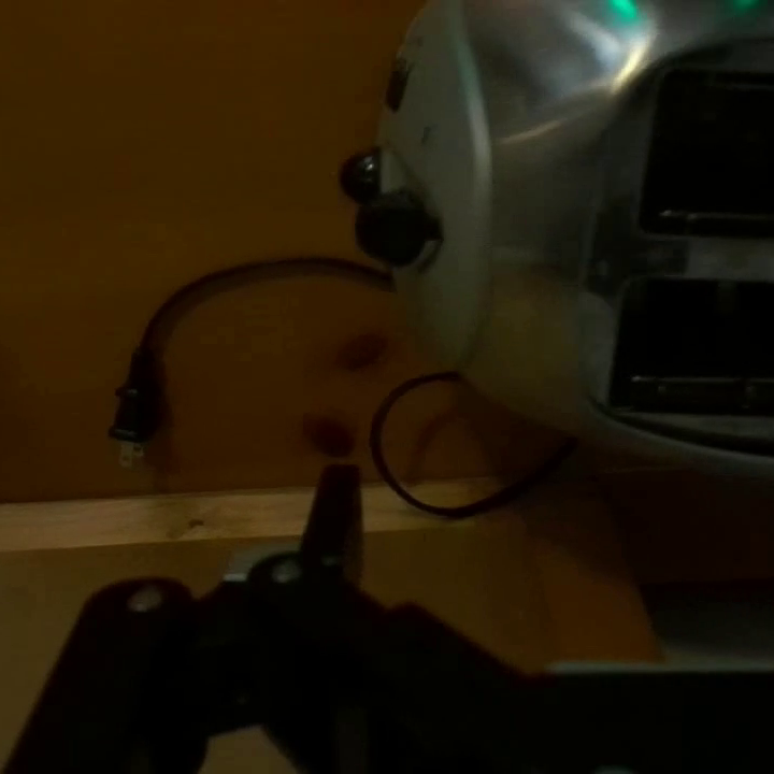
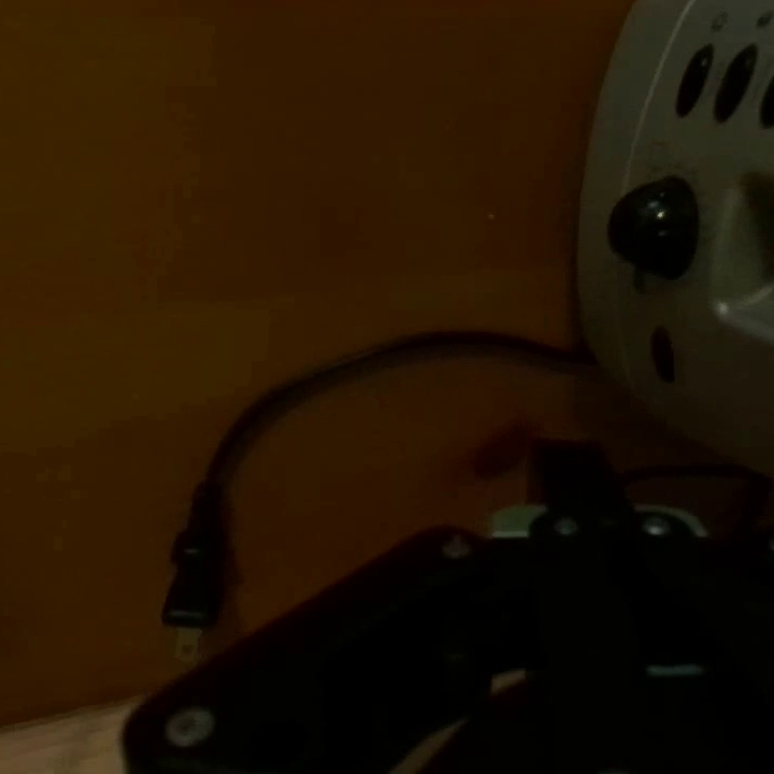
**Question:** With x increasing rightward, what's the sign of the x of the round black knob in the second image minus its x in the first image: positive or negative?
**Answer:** positive

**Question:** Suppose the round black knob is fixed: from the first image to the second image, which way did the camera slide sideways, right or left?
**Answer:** left

